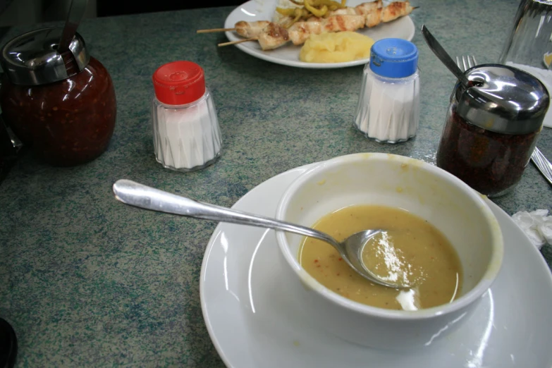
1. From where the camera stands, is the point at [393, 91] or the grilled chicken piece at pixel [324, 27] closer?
point at [393, 91]
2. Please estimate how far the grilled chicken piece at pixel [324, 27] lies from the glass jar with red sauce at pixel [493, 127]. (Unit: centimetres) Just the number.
27.9
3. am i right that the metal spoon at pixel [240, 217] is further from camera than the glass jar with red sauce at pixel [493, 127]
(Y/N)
N
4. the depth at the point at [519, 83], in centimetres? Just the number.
46.9
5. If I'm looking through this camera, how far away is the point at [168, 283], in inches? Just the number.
18.0
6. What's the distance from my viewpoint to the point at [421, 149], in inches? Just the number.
22.5
